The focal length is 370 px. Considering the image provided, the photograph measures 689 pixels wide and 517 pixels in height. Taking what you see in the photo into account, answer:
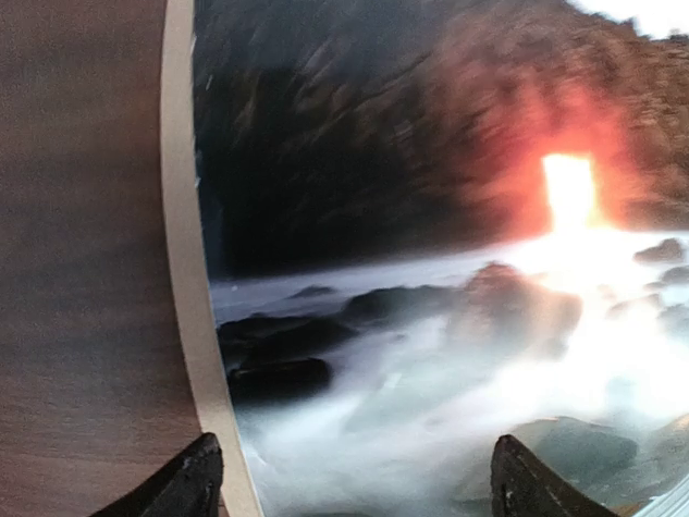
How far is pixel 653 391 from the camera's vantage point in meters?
0.18

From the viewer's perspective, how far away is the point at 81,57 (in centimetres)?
9.4

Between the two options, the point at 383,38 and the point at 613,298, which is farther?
the point at 613,298

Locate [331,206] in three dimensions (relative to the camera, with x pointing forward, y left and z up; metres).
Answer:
(0.119, 0.004, 0.017)

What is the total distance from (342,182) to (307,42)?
0.167ft

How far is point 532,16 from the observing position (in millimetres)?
128

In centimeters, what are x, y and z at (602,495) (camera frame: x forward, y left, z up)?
(17.9, -18.5, -16.9)

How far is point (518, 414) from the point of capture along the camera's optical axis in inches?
5.71

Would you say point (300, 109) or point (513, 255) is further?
point (513, 255)

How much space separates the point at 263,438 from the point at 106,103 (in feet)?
0.43

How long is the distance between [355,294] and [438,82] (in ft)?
0.27

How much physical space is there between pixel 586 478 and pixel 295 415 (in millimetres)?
195

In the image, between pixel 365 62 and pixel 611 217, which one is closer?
pixel 365 62

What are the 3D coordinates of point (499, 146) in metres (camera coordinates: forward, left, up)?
(0.129, -0.060, 0.044)

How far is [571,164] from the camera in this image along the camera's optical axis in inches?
5.45

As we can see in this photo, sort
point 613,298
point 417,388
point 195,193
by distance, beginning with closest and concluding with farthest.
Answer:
point 195,193
point 417,388
point 613,298

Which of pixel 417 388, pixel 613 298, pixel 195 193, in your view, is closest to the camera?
pixel 195 193

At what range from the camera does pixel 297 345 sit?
0.396ft

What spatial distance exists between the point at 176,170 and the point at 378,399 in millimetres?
107

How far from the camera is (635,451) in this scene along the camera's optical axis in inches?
7.14

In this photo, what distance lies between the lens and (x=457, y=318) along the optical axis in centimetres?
13.3

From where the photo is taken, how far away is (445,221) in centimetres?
12.8

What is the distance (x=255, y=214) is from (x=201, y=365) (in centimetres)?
5.4
